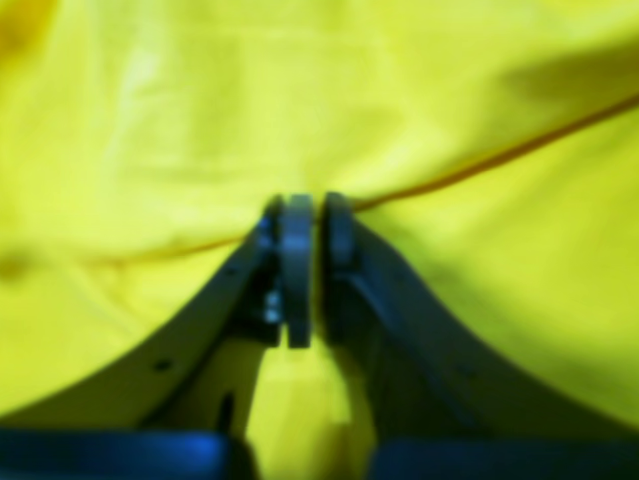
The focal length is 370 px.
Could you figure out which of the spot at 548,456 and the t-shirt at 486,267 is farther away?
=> the t-shirt at 486,267
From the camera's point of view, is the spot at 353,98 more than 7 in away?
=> no
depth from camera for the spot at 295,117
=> 13.0 cm
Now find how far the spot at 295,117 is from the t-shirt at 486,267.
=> 8.2 cm
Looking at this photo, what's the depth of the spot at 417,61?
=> 11.6 cm
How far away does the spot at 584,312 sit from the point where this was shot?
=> 11.1 cm
